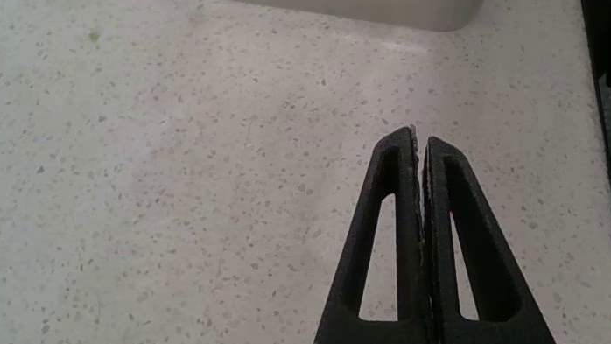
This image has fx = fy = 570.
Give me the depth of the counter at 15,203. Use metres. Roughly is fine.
Roughly 0.30 m from the viewpoint.
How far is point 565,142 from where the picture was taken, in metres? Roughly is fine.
The depth is 0.29 m.
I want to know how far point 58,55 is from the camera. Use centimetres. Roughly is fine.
Somewhere near 34 cm.
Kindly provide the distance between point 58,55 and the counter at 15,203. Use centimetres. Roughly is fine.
9 cm
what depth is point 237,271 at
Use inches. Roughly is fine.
It's roughly 11 in from the lens.
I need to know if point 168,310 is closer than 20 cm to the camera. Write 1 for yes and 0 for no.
0
